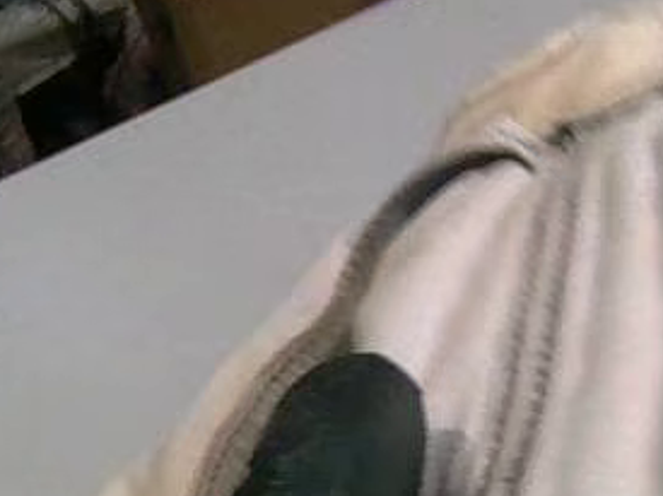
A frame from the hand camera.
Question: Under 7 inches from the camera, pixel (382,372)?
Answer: Yes

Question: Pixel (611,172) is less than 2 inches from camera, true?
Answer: No

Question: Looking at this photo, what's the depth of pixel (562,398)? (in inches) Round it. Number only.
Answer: 4

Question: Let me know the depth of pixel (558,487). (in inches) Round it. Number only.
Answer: 3

